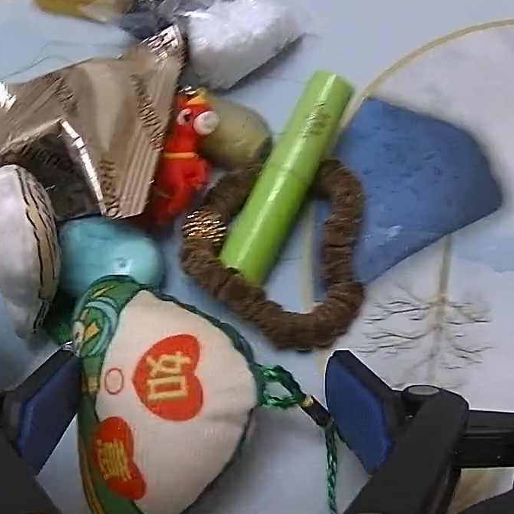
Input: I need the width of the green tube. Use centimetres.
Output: 1.7
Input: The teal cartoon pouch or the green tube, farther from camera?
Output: green tube
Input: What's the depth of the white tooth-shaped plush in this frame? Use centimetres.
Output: 16.6
